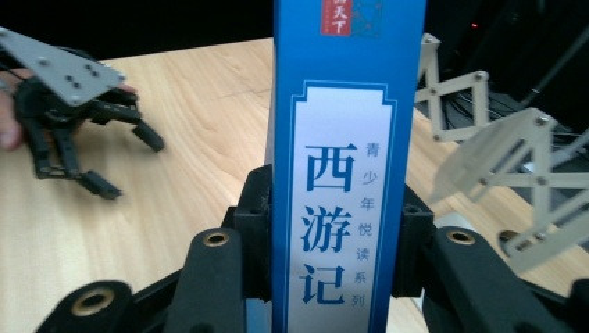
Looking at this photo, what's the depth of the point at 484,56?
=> About 1.537 m.
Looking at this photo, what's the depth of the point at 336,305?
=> About 0.075 m.
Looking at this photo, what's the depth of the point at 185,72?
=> About 0.496 m.
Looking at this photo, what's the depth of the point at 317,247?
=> About 0.072 m.
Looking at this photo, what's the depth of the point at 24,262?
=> About 0.272 m.
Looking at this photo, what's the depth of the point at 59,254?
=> About 0.281 m.
